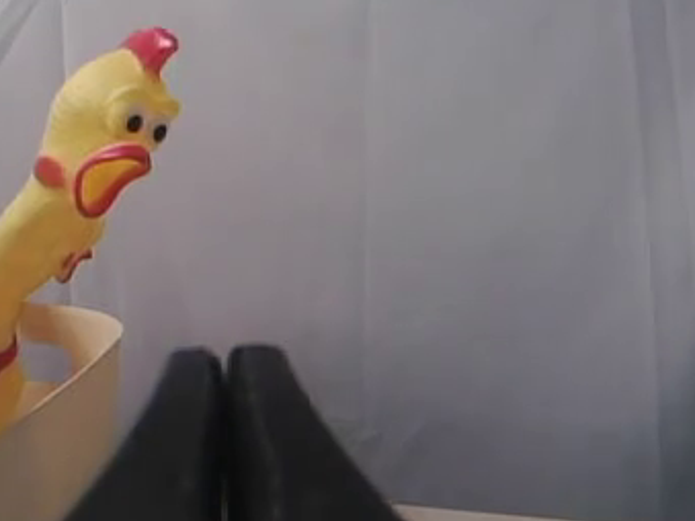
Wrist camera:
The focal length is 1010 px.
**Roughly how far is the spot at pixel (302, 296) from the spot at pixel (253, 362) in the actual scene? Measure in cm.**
71.6 centimetres

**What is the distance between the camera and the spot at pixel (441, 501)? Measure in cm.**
86.4 centimetres

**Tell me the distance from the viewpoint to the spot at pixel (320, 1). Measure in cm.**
76.3 centimetres

